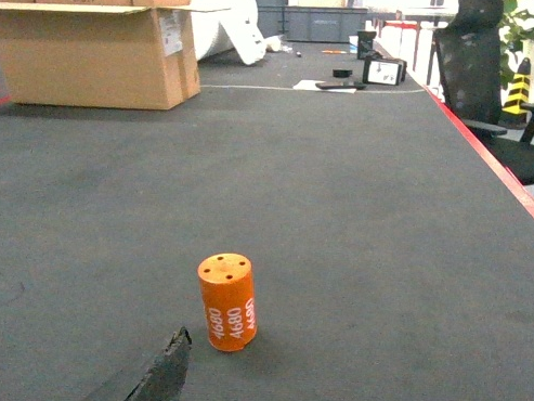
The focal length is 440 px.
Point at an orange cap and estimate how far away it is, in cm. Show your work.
Position in the image: (229, 300)
Edge pixels: (222, 253), (234, 352)
Span in the image = √((234 - 222)² + (352 - 253)²) = 100 px
Real span ≈ 9.0 cm
Distance from the camera = focal length × real span / span in the image = 440 × 9.0 / 100 = 39.6 cm
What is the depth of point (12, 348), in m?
0.40
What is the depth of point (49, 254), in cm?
53.5
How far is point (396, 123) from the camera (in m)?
1.10
